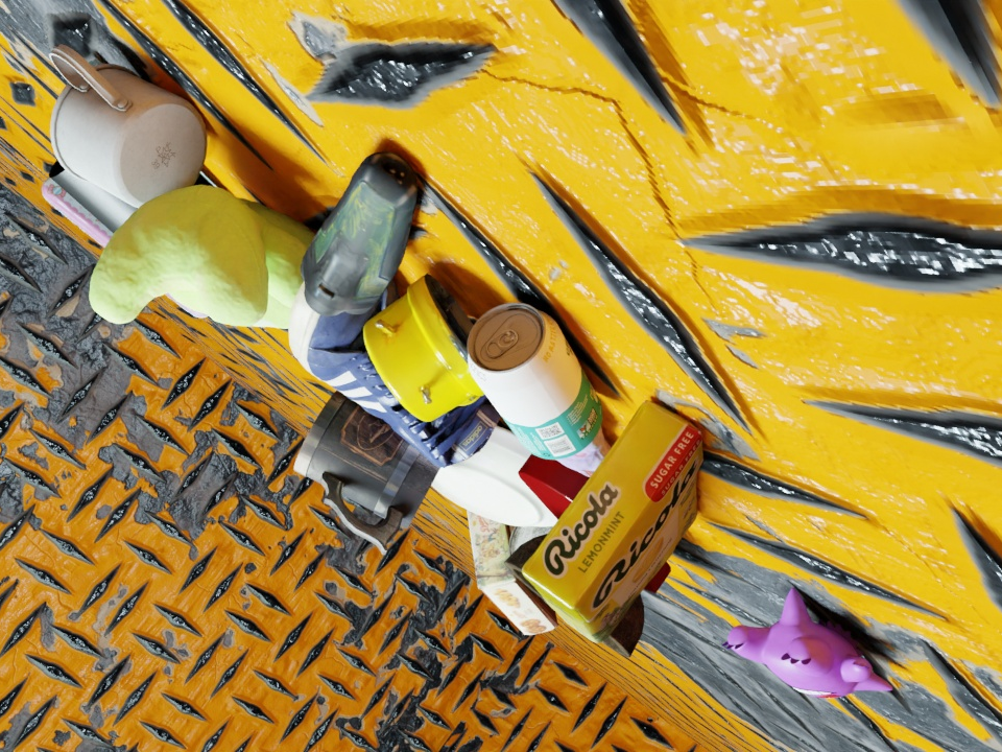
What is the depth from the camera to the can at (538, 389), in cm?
55.2
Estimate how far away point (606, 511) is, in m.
0.568
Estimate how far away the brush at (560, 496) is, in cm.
77.4
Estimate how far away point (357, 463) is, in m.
0.757
